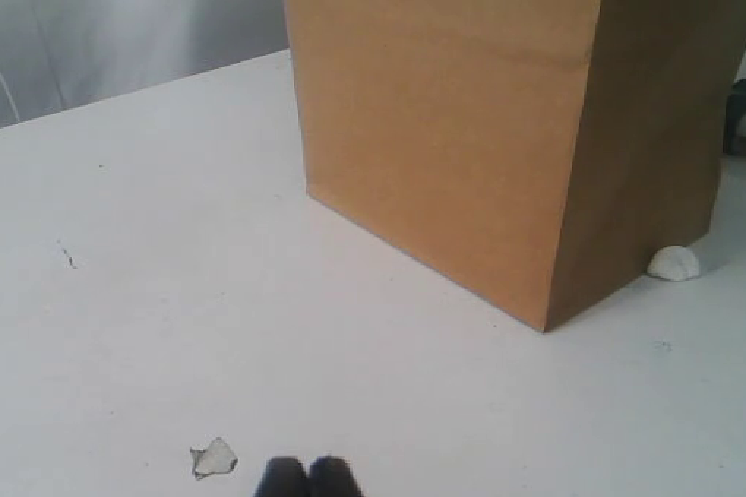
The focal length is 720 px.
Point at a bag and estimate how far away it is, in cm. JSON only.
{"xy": [527, 145], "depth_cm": 31.1}
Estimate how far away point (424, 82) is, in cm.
34.3
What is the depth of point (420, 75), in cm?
34.3
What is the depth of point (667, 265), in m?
0.392
